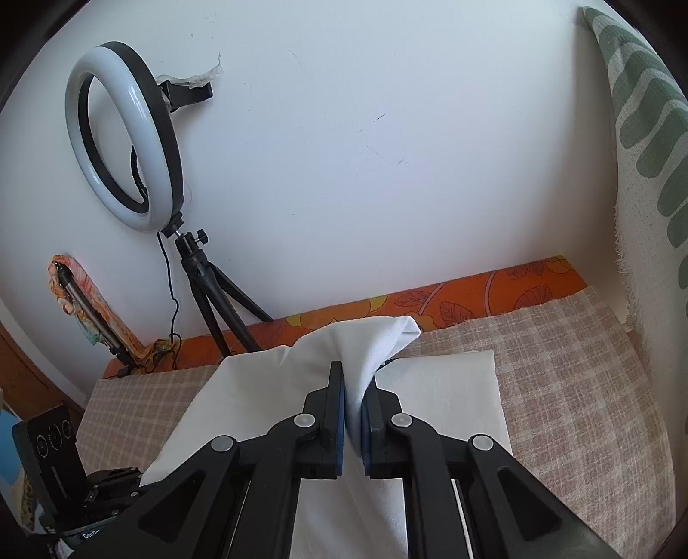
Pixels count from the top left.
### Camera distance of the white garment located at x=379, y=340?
11.0 centimetres from the camera.

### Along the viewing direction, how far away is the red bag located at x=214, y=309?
I can't spot any red bag.

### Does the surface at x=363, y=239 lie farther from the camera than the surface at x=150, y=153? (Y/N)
Y

